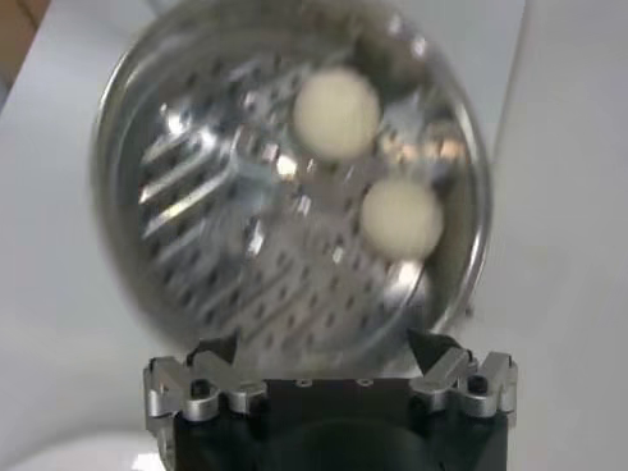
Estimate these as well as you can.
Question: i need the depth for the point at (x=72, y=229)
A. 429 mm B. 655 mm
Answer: A.

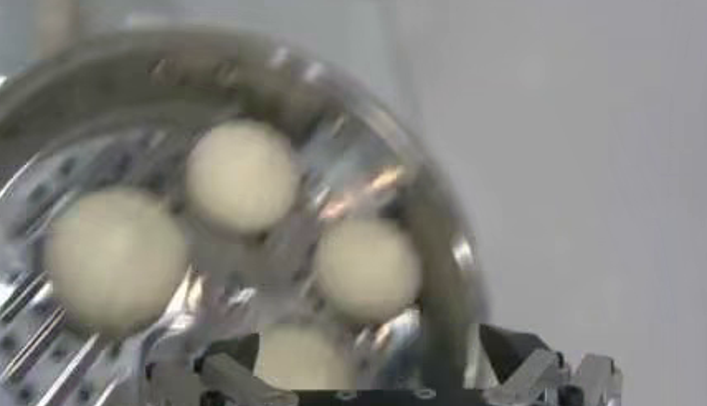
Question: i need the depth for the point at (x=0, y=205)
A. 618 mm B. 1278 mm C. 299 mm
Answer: C.

